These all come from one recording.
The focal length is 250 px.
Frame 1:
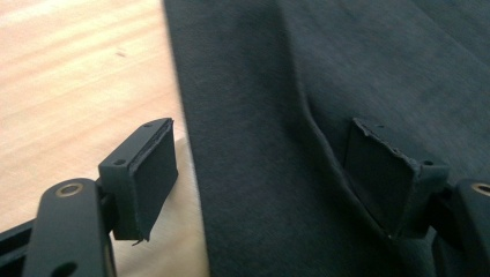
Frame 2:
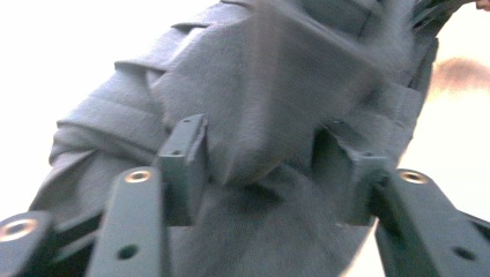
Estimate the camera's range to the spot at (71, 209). ~0.146 m
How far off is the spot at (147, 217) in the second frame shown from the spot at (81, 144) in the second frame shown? ~0.124 m
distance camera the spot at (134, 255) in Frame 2 ~0.049 m
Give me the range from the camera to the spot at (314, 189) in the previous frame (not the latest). ~0.095 m
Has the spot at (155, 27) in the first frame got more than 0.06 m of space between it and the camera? yes
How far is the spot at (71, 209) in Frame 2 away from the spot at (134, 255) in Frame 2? ~0.127 m
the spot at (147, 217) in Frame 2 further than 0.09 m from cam no
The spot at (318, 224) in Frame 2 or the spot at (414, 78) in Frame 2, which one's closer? the spot at (318, 224) in Frame 2
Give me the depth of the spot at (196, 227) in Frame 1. ~0.090 m
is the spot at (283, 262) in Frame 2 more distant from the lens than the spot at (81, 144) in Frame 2 no
